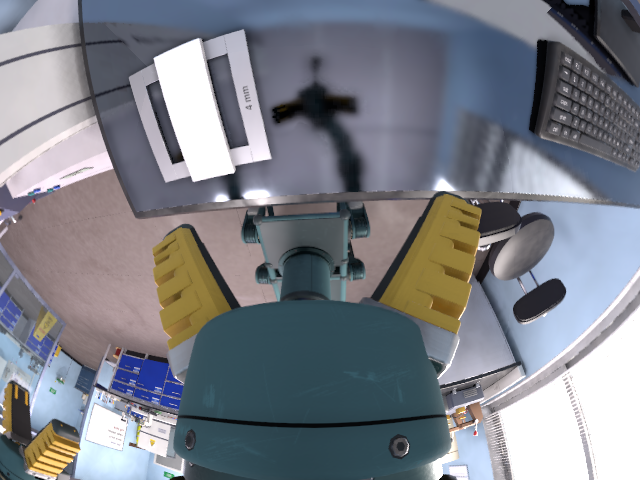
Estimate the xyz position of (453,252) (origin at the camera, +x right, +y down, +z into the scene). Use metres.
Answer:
(0.043, 0.004, 0.072)

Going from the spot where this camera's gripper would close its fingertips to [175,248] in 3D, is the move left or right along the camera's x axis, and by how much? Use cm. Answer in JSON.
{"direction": "left", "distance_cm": 5.8}

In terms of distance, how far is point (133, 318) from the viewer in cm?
212.7

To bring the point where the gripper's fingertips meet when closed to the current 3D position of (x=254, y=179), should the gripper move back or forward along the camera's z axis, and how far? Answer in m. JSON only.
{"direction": "forward", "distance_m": 0.151}

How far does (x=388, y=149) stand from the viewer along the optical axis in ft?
0.815

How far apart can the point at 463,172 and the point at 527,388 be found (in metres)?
1.815

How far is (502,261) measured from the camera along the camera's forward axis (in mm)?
740

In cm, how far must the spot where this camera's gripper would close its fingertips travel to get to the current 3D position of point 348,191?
17.6

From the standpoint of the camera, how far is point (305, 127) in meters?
0.233

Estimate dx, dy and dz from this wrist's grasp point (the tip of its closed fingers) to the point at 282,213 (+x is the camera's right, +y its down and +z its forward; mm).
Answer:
(-197, -138, 1197)

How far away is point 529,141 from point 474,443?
95.87 inches

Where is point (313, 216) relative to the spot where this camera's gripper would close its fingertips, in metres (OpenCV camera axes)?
(-0.015, -0.066, 0.616)

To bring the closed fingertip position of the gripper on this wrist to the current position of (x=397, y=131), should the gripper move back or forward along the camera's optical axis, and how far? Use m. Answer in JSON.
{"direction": "forward", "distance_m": 0.117}

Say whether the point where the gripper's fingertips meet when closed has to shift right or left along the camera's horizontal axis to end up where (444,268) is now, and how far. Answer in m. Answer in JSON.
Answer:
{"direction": "right", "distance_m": 0.042}

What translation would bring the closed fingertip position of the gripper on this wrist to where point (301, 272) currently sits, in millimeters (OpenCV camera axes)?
(-52, 102, 621)

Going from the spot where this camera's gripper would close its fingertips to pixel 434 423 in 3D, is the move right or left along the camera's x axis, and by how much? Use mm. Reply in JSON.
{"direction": "right", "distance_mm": 25}

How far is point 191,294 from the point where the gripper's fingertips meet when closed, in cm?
6.3

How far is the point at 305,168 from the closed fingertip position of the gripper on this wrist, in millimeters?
163

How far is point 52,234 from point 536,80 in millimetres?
2997

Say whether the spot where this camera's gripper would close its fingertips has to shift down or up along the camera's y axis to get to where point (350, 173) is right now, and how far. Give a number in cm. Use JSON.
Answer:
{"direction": "up", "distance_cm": 7.0}
